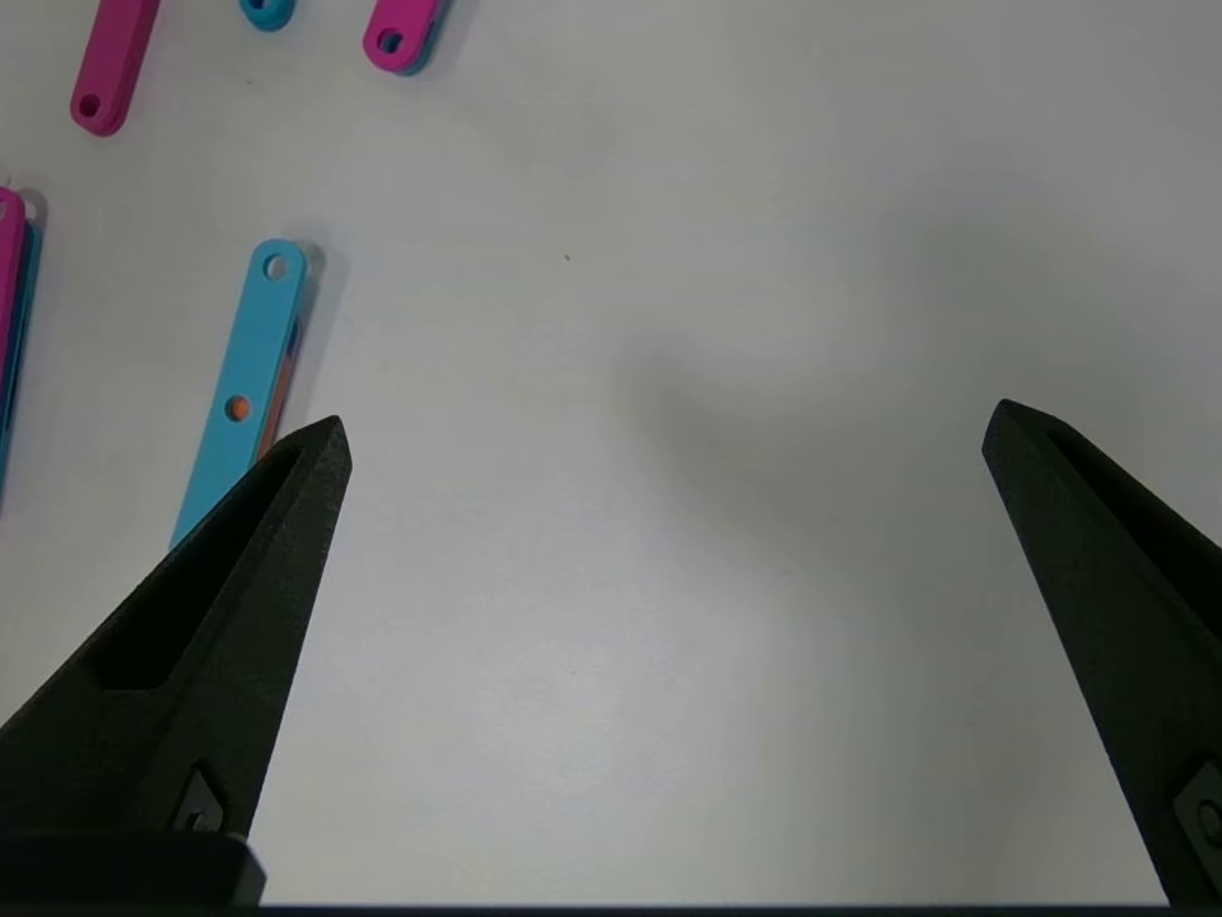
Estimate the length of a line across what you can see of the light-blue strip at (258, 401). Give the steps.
True size ≈ 2.3 cm
Opposite edges: (215, 389), (282, 408)
Size in the image = √((282 − 215)² + (408 − 389)²) = 70 px
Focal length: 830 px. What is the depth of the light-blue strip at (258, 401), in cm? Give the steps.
Depth = focal length × true size / size in the image = 830 × 2.3 / 70 = 27.3 cm
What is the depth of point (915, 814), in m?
0.248
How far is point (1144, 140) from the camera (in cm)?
25.3
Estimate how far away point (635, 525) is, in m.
0.268
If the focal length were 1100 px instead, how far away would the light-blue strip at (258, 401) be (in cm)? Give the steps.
Depth = focal length × true size / size in the image = 1100 × 2.3 / 70 = 36.1 cm
